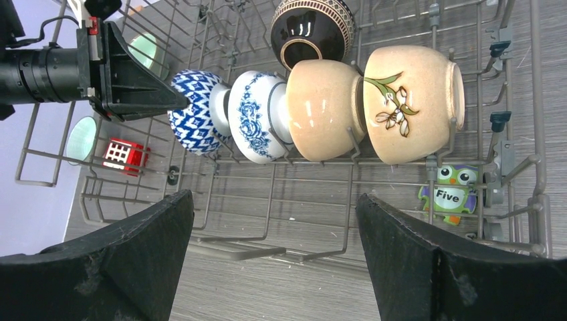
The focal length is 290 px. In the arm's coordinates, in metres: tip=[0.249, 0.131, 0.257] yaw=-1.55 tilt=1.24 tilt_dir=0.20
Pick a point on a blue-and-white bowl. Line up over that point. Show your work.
Blue-and-white bowl: pixel (199, 123)
Going straight down, the gripper lands at: (373, 234)
Gap right in the image ≈ -0.164 m
Gap up in the image ≈ 0.128 m
Image right, in the arm's axes = (cos(yaw), sin(yaw)) = (cos(-1.55), sin(-1.55)) = (0.021, -1.000)
Image up, in the arm's axes = (-sin(yaw), cos(yaw)) = (1.000, 0.021)
Move = gap right × image right + gap up × image up = -0.164 × (0.021, -1.000) + 0.128 × (1.000, 0.021) = (0.125, 0.167) m
Goal = tip + move = (0.249, 0.131) + (0.125, 0.167) = (0.374, 0.298) m
Distance to move = √(0.125² + 0.167²) = 0.209 m
Already lined up (within 0.02 m)? 0.209 ≥ 0.02, so no
